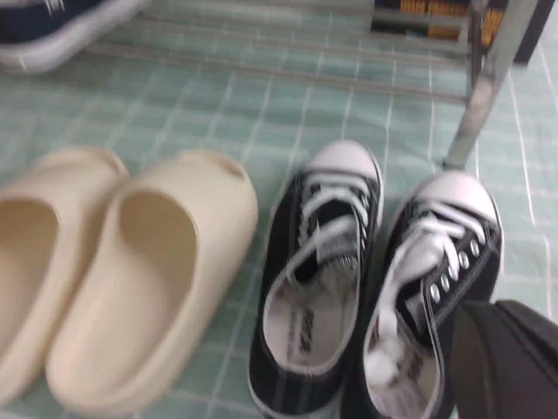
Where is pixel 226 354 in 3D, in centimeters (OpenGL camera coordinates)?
(-4.0, -11.1, -40.0)

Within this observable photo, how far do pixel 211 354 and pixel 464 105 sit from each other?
14.94 inches

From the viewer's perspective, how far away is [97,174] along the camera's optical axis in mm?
432

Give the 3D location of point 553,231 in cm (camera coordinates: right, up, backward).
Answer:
(24.9, -2.0, -48.4)

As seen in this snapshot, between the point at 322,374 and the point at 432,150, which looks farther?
the point at 432,150

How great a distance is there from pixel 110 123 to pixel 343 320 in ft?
1.198

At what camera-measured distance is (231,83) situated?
651mm

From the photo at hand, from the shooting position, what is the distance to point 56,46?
1.796ft

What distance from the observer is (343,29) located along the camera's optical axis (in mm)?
721

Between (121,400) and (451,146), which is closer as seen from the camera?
(121,400)

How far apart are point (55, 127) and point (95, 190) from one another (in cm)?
20.9

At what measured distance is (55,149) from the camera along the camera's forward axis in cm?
56.2

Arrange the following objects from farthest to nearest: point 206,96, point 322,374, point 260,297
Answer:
point 206,96 > point 260,297 > point 322,374

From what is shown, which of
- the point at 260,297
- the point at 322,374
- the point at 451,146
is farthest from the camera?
the point at 451,146

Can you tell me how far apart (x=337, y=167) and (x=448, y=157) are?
0.425ft

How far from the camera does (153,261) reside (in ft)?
1.341

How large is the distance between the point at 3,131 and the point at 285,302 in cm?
39.7

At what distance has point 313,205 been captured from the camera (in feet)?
1.507

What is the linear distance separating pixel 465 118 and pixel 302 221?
0.203 metres

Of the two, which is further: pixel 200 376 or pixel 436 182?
pixel 436 182

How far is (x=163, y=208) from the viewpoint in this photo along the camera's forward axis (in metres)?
0.410

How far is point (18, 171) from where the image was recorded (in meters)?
0.535

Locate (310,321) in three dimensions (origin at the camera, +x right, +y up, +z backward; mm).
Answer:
(23, -82, -384)
